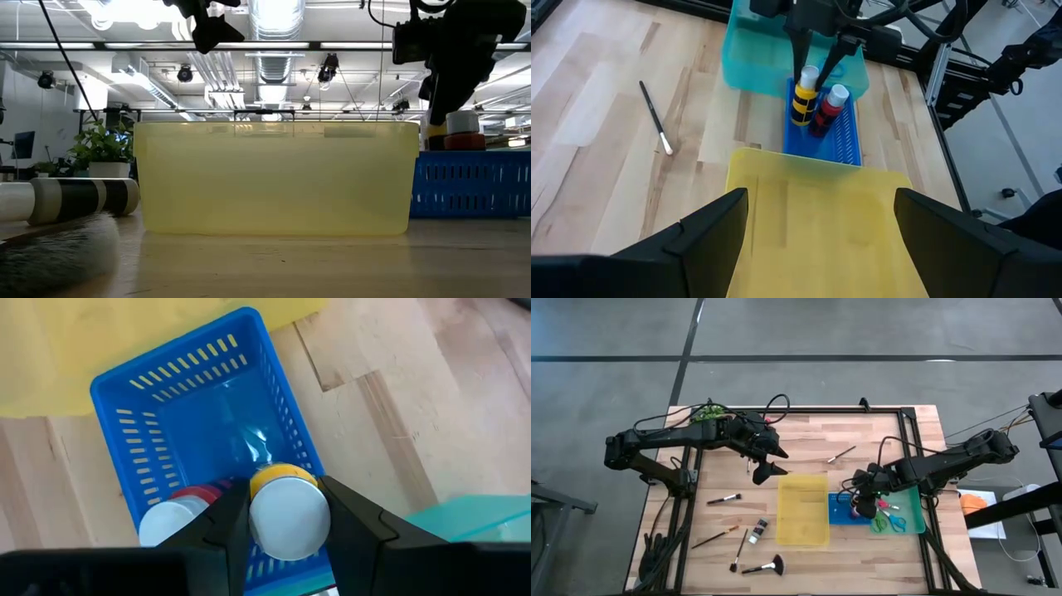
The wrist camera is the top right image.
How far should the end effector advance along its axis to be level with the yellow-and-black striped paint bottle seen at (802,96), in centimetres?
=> 29.3 cm
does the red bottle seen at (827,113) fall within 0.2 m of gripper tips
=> no
